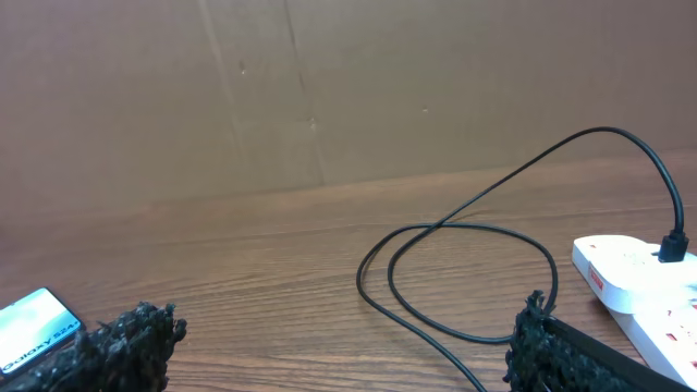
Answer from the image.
> What is the depth value of the point at <306, 71>? Reply in plain English.
Roughly 583 millimeters from the viewpoint.
> the point at <304, 330> vs the point at <51, 90>, which is further away
Reply in plain English.
The point at <51, 90> lies farther out.
> Is the point at <578, 236> farther from the camera than the point at <276, 64>, or is it the other way around? Reply in plain English.
the point at <276, 64>
> Camera-to-point at <354, 356> range? Reply in plain English.
307 millimeters.
